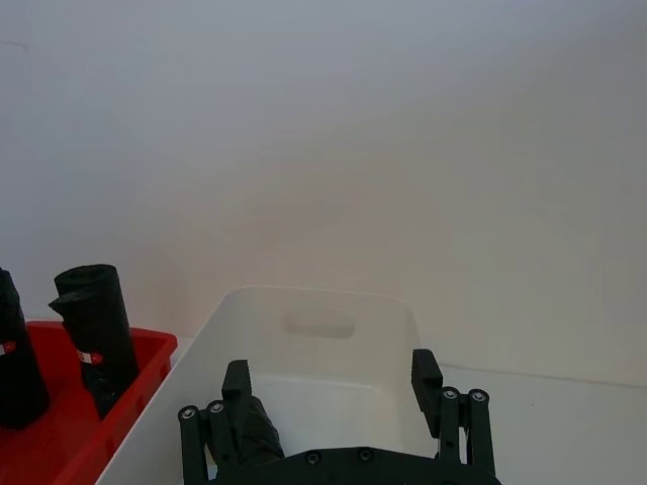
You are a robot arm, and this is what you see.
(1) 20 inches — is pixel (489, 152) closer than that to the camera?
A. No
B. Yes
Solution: B
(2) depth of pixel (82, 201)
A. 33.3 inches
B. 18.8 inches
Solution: B
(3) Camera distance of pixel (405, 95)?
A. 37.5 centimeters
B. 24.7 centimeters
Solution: A
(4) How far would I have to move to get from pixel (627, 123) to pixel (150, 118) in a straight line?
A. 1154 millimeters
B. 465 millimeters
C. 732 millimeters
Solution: B
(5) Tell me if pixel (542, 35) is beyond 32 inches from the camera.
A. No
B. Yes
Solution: A
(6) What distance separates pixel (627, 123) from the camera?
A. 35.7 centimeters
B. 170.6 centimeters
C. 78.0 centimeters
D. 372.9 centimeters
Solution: A
